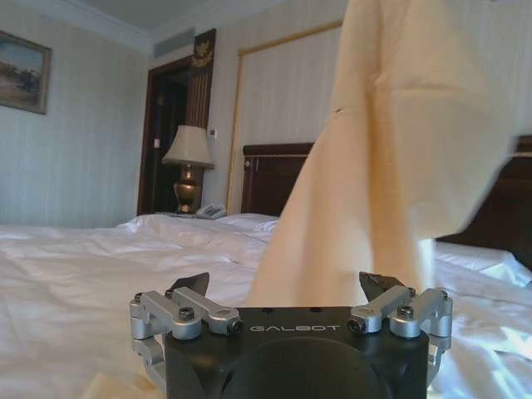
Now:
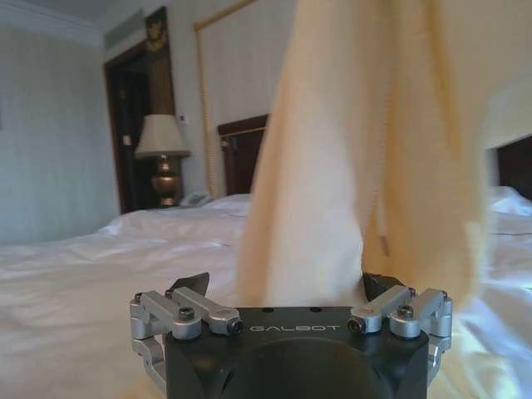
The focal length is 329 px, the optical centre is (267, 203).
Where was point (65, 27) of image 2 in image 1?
[121, 34]
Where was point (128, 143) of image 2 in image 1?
[157, 147]
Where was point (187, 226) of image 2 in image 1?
[201, 237]
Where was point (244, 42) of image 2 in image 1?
[282, 74]
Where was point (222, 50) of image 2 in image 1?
[260, 77]
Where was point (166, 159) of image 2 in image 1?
[190, 168]
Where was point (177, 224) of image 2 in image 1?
[192, 233]
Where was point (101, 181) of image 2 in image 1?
[125, 178]
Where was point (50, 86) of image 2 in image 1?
[97, 83]
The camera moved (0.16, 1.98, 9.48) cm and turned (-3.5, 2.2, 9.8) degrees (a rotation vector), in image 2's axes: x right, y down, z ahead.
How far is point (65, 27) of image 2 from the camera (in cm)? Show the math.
Same point in image 1: (121, 34)
Lens distortion: small
Without the rotation = (121, 34) rotated by (3.5, -2.2, -9.8) degrees = (71, 34)
Shift in y = 34 - 27 = 7 px, too small to triangulate
Depth by eye ≈ 319.1 cm
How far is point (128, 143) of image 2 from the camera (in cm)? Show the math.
Same point in image 1: (157, 147)
Lens distortion: small
Without the rotation = (157, 147) rotated by (3.5, -2.2, -9.8) degrees = (132, 146)
Shift in x = 132 - 128 = 4 px, too small to triangulate
Depth by eye ≈ 350.6 cm
